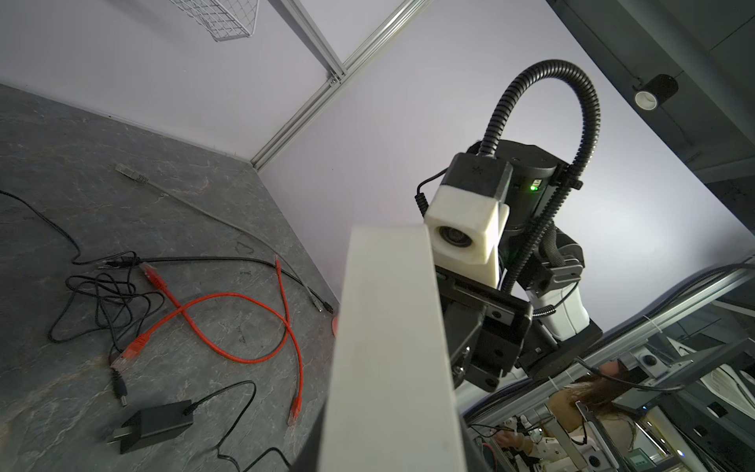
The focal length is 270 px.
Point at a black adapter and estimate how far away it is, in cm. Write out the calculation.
Pixel: (155, 425)
Edges: (145, 408), (155, 443)
Apparent span = √((155 - 145)² + (443 - 408)²) = 36 px
True span ≈ 3.7 cm
Distance from the camera = focal length · true span / apparent span = 270 · 3.7 / 36 = 27.8 cm
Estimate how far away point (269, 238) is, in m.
0.685
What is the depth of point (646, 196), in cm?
67.9
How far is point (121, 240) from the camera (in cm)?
38.0
